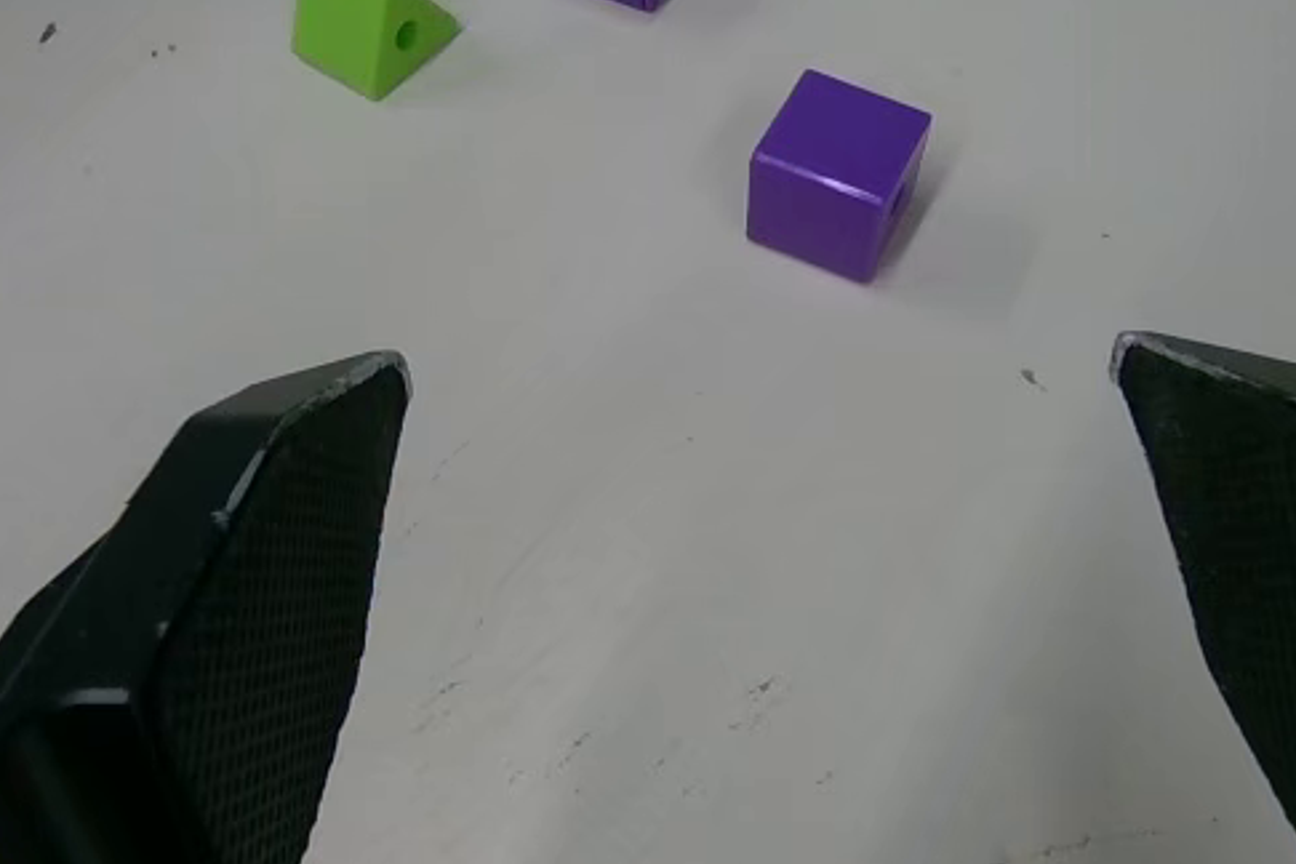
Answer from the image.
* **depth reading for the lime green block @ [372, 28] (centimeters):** 24.9
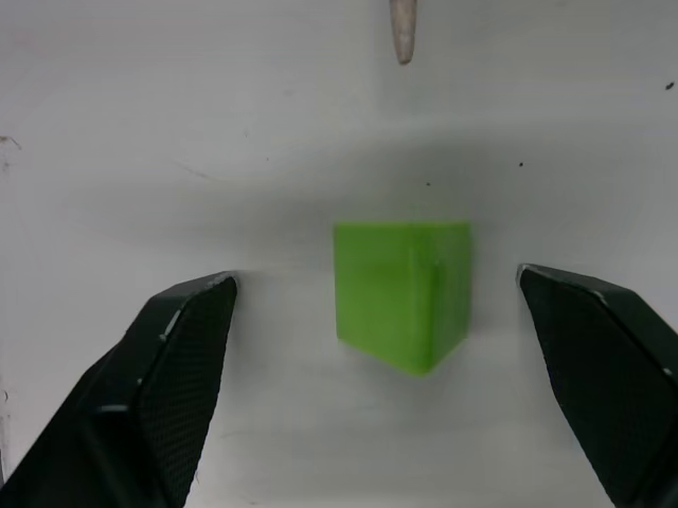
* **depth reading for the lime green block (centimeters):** 8.4
